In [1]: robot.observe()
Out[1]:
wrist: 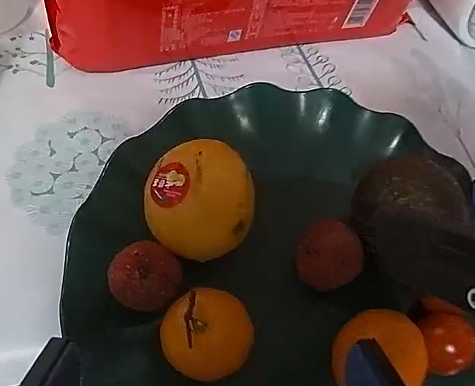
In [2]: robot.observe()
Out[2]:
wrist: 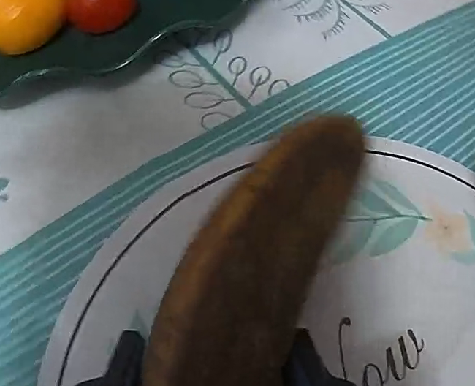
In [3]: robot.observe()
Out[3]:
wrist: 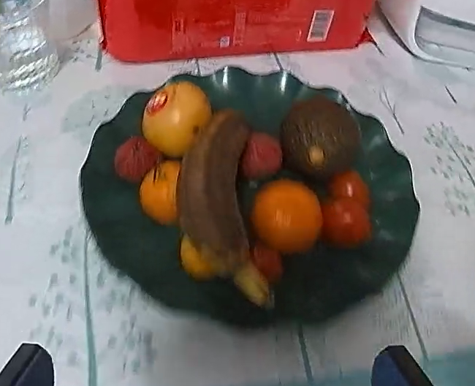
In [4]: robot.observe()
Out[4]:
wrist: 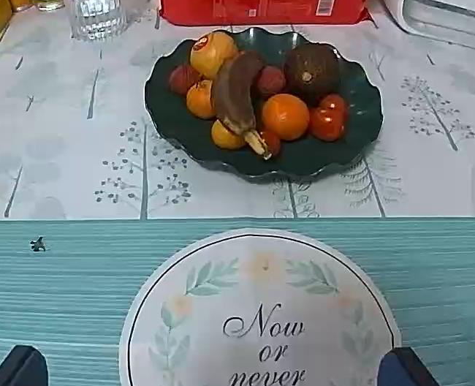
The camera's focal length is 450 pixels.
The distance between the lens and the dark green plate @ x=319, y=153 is 0.42 meters.
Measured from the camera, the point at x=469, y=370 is 0.29 meters away.
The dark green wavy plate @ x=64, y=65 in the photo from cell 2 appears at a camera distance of 0.15 meters.
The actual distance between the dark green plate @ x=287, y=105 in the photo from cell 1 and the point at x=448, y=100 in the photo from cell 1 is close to 0.15 meters.
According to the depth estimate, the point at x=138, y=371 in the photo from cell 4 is 0.29 meters from the camera.
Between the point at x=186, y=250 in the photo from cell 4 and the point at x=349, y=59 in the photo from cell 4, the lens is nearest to the point at x=186, y=250 in the photo from cell 4.
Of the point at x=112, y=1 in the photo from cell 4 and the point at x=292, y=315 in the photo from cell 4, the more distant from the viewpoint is the point at x=112, y=1 in the photo from cell 4.
